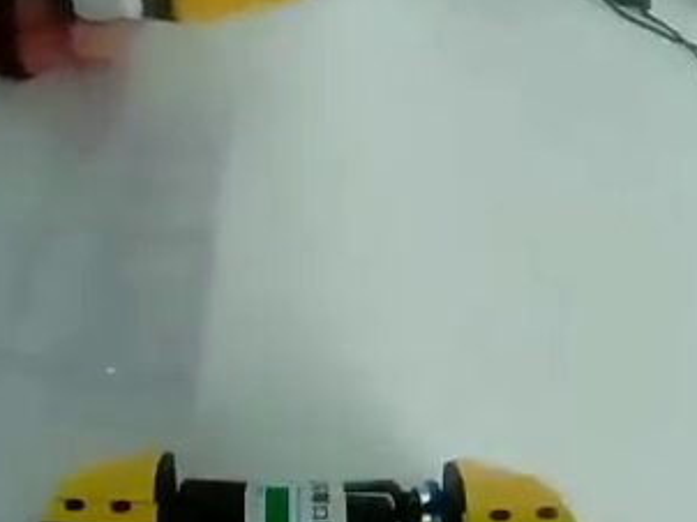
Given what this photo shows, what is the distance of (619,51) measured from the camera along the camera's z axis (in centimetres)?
34.2

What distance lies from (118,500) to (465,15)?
14.70 inches

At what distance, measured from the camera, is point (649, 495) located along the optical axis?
0.434ft

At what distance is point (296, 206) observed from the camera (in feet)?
0.644

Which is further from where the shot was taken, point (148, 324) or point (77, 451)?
point (148, 324)

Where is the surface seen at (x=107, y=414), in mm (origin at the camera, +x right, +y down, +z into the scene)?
(-75, 50, 135)

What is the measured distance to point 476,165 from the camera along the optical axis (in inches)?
8.82

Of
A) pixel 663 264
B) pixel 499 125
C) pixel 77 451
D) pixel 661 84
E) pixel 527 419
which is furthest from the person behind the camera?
pixel 661 84

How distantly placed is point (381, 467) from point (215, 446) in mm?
50

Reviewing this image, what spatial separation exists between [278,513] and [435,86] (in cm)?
23.4

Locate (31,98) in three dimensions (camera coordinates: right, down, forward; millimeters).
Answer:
(-185, -93, 231)

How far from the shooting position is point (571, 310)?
0.584 ft

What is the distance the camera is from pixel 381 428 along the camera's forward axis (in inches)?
5.68

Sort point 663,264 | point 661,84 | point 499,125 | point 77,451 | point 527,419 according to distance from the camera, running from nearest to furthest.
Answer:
point 77,451
point 527,419
point 663,264
point 499,125
point 661,84

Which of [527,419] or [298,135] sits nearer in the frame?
[527,419]

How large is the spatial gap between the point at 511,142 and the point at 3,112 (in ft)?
0.939

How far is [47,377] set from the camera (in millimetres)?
139

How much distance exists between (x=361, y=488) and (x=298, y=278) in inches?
3.28

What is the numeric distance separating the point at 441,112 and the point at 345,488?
199mm

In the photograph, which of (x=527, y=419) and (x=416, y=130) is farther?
(x=416, y=130)

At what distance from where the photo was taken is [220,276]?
172 mm

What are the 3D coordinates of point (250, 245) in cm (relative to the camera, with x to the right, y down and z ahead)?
(-3.7, -0.5, 18.2)

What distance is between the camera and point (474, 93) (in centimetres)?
26.3
